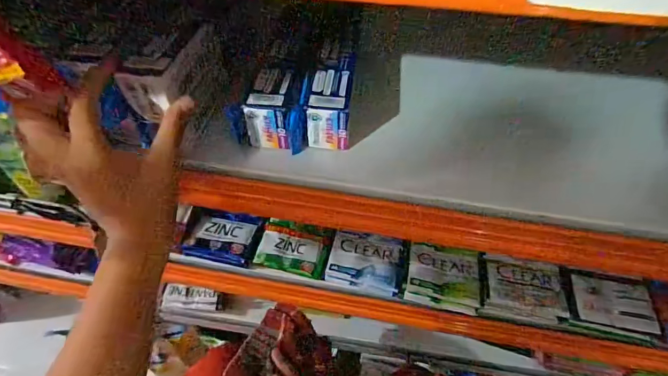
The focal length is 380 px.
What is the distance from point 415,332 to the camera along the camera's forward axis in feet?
1.946

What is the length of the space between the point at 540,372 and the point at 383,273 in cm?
29.7

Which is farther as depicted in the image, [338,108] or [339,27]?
[339,27]

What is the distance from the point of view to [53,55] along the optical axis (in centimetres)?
23.2

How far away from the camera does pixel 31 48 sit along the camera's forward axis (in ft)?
0.727

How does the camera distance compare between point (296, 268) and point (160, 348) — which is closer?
point (296, 268)

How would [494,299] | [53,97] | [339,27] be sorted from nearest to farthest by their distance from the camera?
[53,97], [339,27], [494,299]

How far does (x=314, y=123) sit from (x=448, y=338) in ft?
1.412

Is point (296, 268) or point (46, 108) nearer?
point (46, 108)

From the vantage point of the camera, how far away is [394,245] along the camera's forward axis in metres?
0.490

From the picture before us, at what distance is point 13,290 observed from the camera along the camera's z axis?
0.892 metres

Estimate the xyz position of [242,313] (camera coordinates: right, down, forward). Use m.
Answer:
(-0.145, 0.200, 0.600)

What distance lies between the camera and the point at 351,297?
1.652ft

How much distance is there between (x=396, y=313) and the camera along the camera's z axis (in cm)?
51.3

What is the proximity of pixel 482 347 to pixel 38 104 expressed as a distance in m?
0.600

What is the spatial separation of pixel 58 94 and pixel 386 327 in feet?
1.714

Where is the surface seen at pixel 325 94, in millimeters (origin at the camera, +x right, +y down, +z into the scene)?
(-7, -82, 330)

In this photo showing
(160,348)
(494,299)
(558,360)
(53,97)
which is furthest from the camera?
(160,348)

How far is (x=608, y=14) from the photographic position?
17.0 cm

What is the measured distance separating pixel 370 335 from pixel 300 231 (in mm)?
220

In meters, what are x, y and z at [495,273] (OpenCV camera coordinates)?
(0.196, 0.105, 0.458)

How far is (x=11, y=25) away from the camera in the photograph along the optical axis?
21.2 centimetres

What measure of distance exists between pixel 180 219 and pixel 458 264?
0.364 meters
